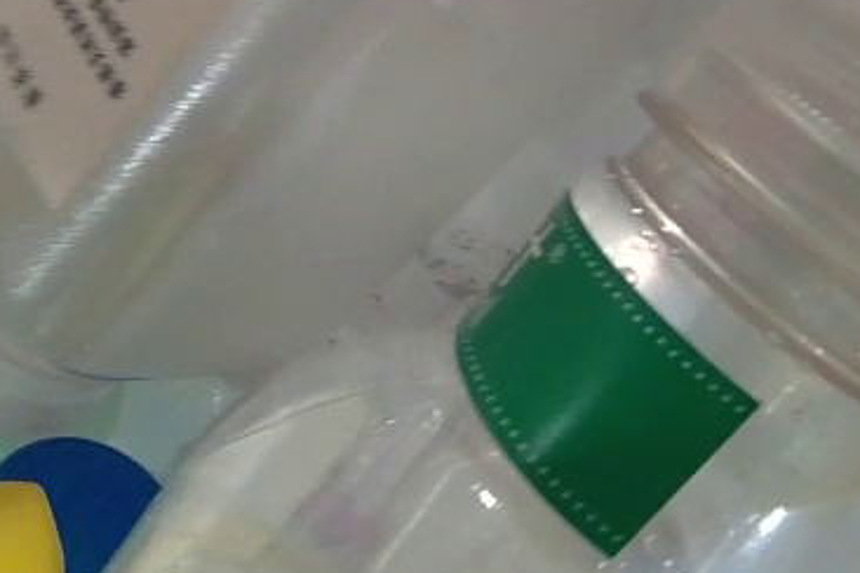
With image x growing to the right, if the target is the white-capped bottle at column 489, row 527 and the gripper is at the blue cap at column 97, row 489, is the error (target x minus gripper x) positive or negative? Answer: positive
On a mirror-reversed display of this view, which side of the blue cap at column 97, row 489 would the white-capped bottle at column 489, row 527 show up on, left or right? Answer: left
If a robot cleared objects in order of distance from the camera, farthest first, would the white-capped bottle at column 489, row 527 be cleared before the blue cap at column 97, row 489? Answer: no
